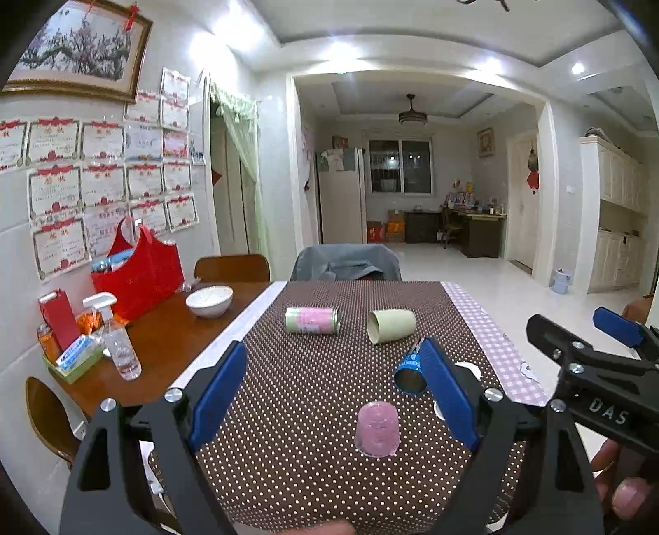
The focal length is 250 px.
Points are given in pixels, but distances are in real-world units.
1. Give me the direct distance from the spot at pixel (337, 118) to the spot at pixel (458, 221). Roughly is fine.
298 cm
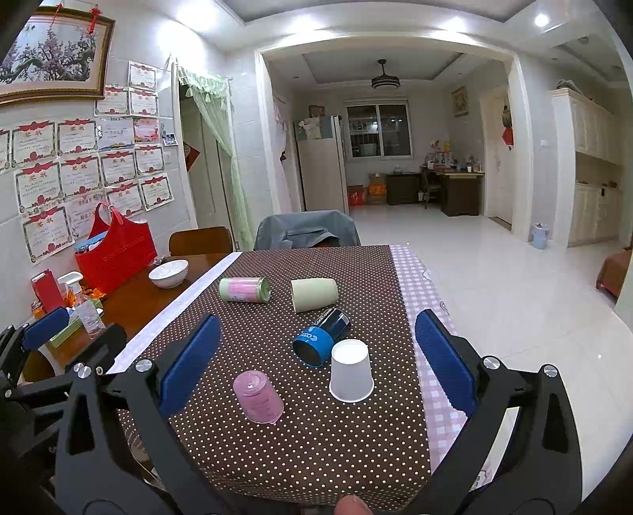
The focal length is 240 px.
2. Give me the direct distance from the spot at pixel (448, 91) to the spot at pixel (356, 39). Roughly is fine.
303 cm
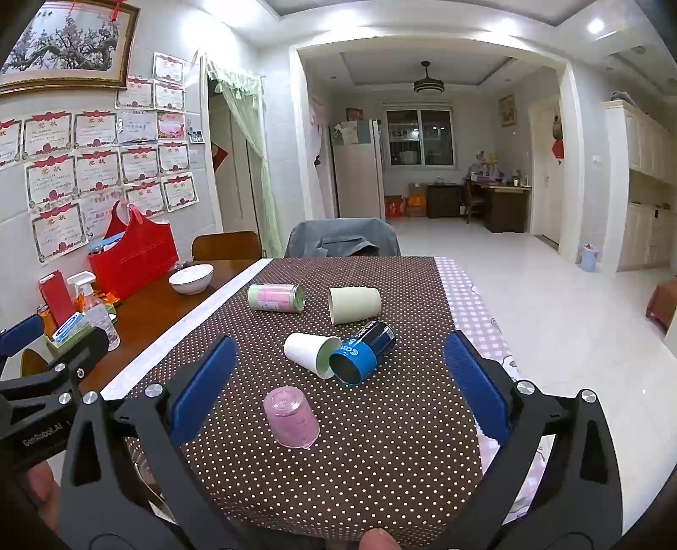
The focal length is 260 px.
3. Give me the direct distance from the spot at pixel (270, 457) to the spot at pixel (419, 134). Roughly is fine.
528 cm
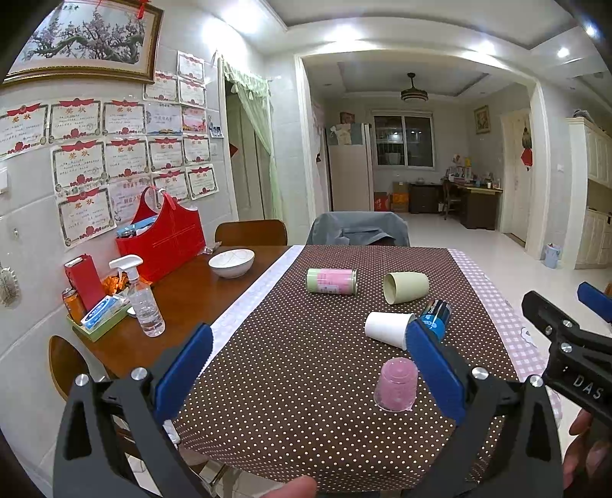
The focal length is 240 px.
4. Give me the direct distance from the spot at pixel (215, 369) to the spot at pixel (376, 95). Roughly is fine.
512 cm
